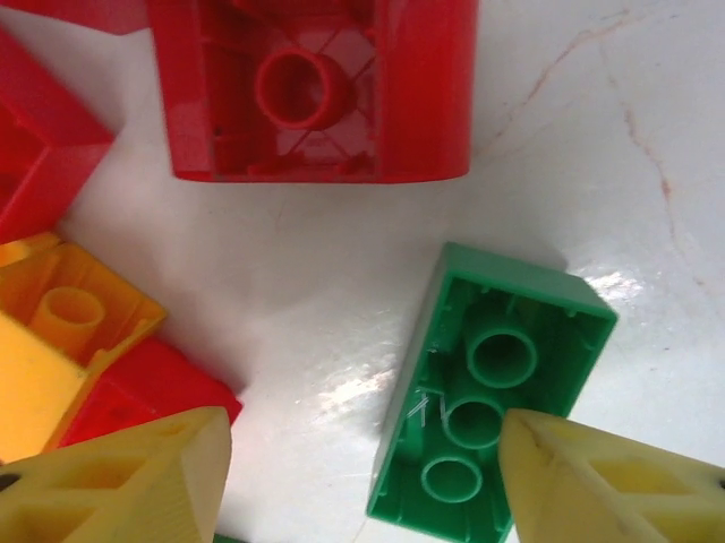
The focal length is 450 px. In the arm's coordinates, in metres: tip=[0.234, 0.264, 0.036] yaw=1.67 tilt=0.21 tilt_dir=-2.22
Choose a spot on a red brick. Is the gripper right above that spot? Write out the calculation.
Red brick: pixel (312, 85)
Where the gripper would land: (380, 372)
Error right in the picture ≈ -0.013 m
Error up in the picture ≈ 0.069 m
Picture right, in the arm's axes = (cos(yaw), sin(yaw)) = (cos(1.67), sin(1.67)) = (-0.099, 0.995)
Picture up, in the arm's axes = (-sin(yaw), cos(yaw)) = (-0.995, -0.099)
Move = error right × picture right + error up × picture up = -0.013 × (-0.099, 0.995) + 0.069 × (-0.995, -0.099) = (-0.067, -0.020) m
New position = tip + move = (0.234, 0.264) + (-0.067, -0.020) = (0.167, 0.244) m
Distance to move = √((-0.067)² + (-0.020)²) = 0.070 m
Lined up (within 0.02 m)? 0.070 ≥ 0.02, so no
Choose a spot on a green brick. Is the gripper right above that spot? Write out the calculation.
Green brick: pixel (487, 390)
Where the gripper would land: (380, 372)
Error right in the picture ≈ 0.025 m
Error up in the picture ≈ 0.010 m, ignoring height (the point only appears below the landing spot because of the viewpoint)
Picture right, in the arm's axes = (cos(yaw), sin(yaw)) = (cos(1.67), sin(1.67)) = (-0.099, 0.995)
Picture up, in the arm's axes = (-sin(yaw), cos(yaw)) = (-0.995, -0.099)
Move = error right × picture right + error up × picture up = 0.025 × (-0.099, 0.995) + 0.010 × (-0.995, -0.099) = (-0.012, 0.024) m
New position = tip + move = (0.234, 0.264) + (-0.012, 0.024) = (0.222, 0.288) m
Distance to move = √((-0.012)² + 0.024²) = 0.027 m
Lined up (within 0.02 m)? 0.027 ≥ 0.02, so no
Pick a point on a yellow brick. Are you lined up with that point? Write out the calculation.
Yellow brick: pixel (51, 339)
Where the gripper would land: (380, 372)
Error right in the picture ≈ -0.069 m
Error up in the picture ≈ 0.016 m
Picture right, in the arm's axes = (cos(yaw), sin(yaw)) = (cos(1.67), sin(1.67)) = (-0.099, 0.995)
Picture up, in the arm's axes = (-sin(yaw), cos(yaw)) = (-0.995, -0.099)
Move = error right × picture right + error up × picture up = -0.069 × (-0.099, 0.995) + 0.016 × (-0.995, -0.099) = (-0.009, -0.070) m
New position = tip + move = (0.234, 0.264) + (-0.009, -0.070) = (0.225, 0.194) m
Distance to move = √((-0.009)² + (-0.070)²) = 0.071 m
Lined up (within 0.02 m)? 0.071 ≥ 0.02, so no
